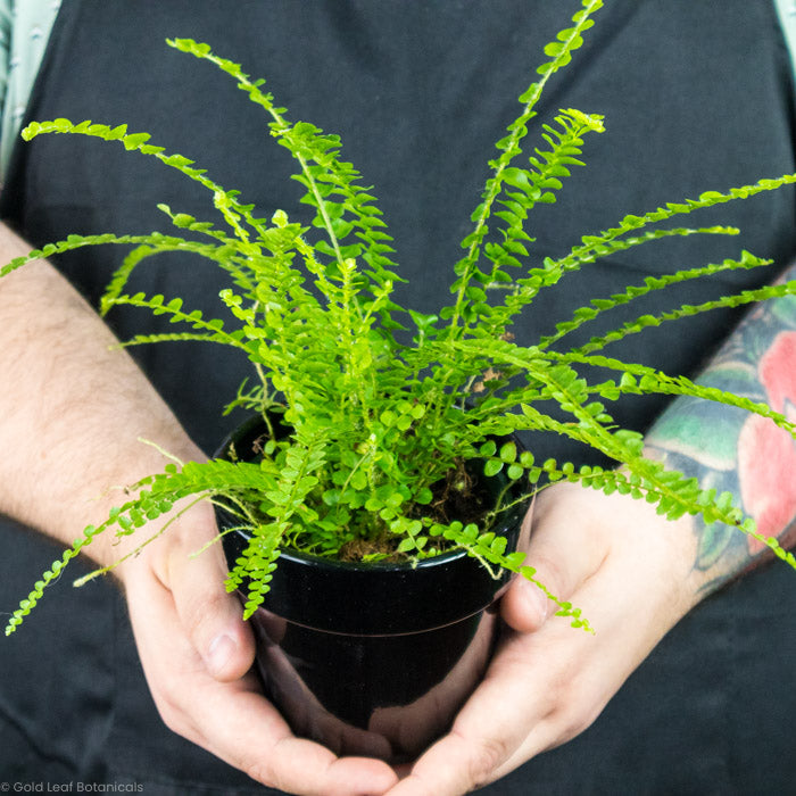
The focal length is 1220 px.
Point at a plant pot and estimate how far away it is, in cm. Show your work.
Location: (374, 638)
Opposite edges: (227, 560), (483, 669)
Span in pixels = √((483 − 227)² + (669 − 560)²) = 278 px
Physical span ≈ 10.6 cm
Depth = focal length × physical span / span in pixels = 1220 × 10.6 / 278 = 46.5 cm
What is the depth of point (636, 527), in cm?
63.9
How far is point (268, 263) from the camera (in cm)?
40.3
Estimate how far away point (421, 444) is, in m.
0.46
